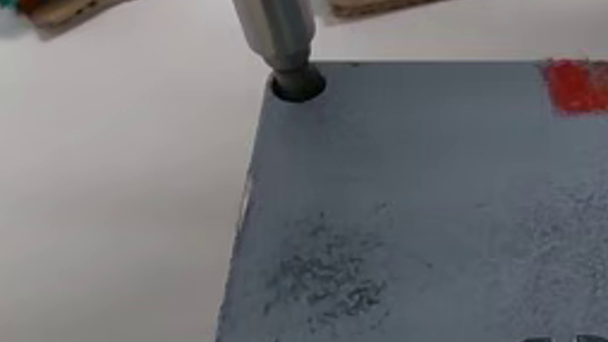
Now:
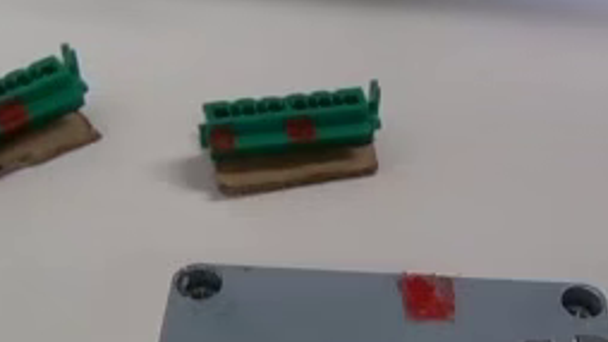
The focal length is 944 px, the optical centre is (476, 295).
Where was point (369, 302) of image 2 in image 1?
[507, 97]
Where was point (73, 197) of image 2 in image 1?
[173, 30]
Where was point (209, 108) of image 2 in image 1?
out of view
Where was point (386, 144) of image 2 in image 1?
out of view
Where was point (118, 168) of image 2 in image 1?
out of view
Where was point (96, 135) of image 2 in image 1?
out of view
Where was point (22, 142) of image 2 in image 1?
out of view
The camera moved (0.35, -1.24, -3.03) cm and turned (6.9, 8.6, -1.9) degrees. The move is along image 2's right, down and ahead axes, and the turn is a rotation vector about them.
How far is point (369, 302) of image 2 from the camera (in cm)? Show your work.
Same point in image 1: (507, 97)
Lens distortion: small
Without the rotation = (507, 97) rotated by (-6.9, -8.6, 1.9) degrees = (370, 211)
Disparity in y = 211 − 302 = -91 px
Pixels from centre = 211 − 295 = -84 px
Depth = (focal length × move down − pixels from centre × move ahead) / disparity = (944 × (-1.24) − (-84) × (-3.03)) / (-91) = (-1170.56 − 254.52) / (-91) = -1425.08 / (-91) = 15.7 cm
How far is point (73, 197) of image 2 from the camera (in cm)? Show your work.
Same point in image 1: (173, 30)
Lens distortion: small
Without the rotation = (173, 30) rotated by (-6.9, -8.6, 1.9) degrees = (26, 125)
Disparity in y = 125 − 197 = -72 px
Pixels from centre = 125 − 295 = -170 px
Depth = (focal length × move down − pixels from centre × move ahead) / disparity = (944 × (-1.24) − (-170) × (-3.03)) / (-72) = (-1170.56 − 515.1) / (-72) = -1685.66 / (-72) = 23.4 cm
